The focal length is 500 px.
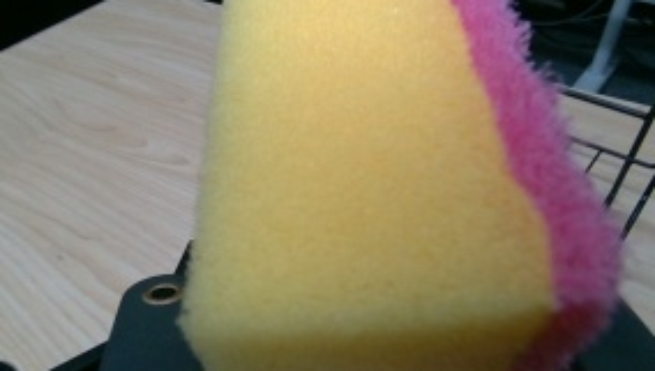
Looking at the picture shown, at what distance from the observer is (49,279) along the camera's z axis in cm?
31.1

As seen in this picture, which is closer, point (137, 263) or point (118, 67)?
point (137, 263)

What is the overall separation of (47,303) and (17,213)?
3.98 inches

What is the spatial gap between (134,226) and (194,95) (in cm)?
16.5

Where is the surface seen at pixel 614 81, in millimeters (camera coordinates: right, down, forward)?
(845, -305, 1518)

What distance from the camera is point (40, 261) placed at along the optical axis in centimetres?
32.4

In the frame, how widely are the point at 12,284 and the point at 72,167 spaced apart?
0.116 metres

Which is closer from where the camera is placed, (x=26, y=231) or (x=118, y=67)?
(x=26, y=231)

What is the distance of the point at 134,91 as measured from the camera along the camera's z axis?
1.566 ft

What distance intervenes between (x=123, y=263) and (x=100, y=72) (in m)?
0.274

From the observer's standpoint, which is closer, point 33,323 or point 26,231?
point 33,323

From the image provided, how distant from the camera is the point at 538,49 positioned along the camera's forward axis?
5.614 ft

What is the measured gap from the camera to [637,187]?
33.7cm

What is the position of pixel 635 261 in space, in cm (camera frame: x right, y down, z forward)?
(17.4, 4.3, 29.0)

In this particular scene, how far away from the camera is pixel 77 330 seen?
282 mm

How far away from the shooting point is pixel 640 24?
1738 millimetres

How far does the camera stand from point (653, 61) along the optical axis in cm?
158.3

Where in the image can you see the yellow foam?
(358, 187)
